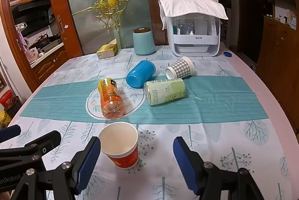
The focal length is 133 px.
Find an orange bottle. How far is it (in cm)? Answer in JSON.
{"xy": [110, 98], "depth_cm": 32.5}
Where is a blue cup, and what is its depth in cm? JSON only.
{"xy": [140, 77], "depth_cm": 41.7}
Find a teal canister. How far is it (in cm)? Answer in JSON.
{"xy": [143, 43], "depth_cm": 61.6}
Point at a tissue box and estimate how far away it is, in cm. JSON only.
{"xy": [107, 51], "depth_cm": 69.3}
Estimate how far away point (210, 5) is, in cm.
39.7
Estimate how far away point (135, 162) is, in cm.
25.2
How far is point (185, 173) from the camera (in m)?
0.085
